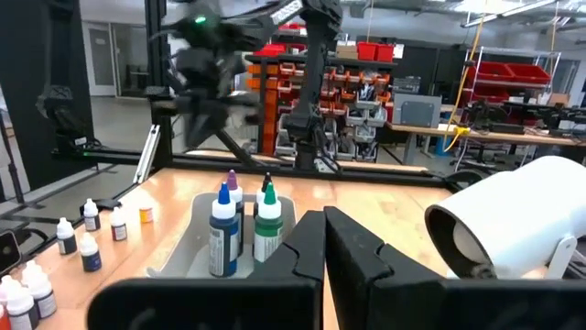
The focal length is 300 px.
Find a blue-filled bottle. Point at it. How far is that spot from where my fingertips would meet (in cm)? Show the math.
Where the fingertips would meet: at (323, 216), depth ≈ 10.9 cm
Blue-filled bottle: at (222, 219), depth ≈ 34.4 cm
Ahead = object depth − fingertip depth = 34.4 − 10.9 = 23.5 cm
Right of the fingertips ≈ -9.3 cm
Down from the fingertips ≈ 4.3 cm
Straight-line distance = √(ahead² + right² + down²) = √(23.5² + (-9.3)² + 4.3²) = 25.6 cm
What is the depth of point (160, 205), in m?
0.546
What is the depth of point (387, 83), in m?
2.236
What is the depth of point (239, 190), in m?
0.389
